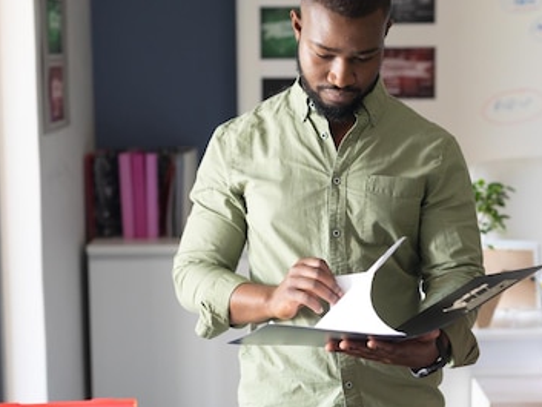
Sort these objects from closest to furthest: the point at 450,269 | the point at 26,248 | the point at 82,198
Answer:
the point at 450,269, the point at 26,248, the point at 82,198

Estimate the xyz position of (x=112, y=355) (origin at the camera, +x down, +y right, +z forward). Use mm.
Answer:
(514, -534, 4243)

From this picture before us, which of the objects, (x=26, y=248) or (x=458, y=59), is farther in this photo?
(x=458, y=59)

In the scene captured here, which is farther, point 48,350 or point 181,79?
point 181,79

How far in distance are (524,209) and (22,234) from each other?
6.05 feet

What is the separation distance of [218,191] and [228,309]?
217 millimetres

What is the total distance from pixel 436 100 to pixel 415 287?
2680 millimetres

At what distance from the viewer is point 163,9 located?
4.66m

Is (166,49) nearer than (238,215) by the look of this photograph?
No

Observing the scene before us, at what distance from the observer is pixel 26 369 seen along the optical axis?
3.64 meters

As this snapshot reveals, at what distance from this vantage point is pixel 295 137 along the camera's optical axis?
6.47 feet

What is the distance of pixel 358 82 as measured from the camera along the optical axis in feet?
6.16

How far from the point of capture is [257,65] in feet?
14.9

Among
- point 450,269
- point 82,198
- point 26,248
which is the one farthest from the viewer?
point 82,198

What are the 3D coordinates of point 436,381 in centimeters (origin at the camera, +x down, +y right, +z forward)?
(29, 27, 201)

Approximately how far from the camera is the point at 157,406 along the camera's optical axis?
4266 millimetres

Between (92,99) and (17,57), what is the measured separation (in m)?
1.09

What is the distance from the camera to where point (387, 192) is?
1.92m

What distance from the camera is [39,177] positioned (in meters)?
3.60

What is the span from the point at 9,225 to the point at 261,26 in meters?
1.36

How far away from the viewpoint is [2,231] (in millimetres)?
3607

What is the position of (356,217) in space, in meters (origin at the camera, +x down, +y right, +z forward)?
(0.02, 0.13, 1.92)

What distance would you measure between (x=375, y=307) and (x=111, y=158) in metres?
2.62
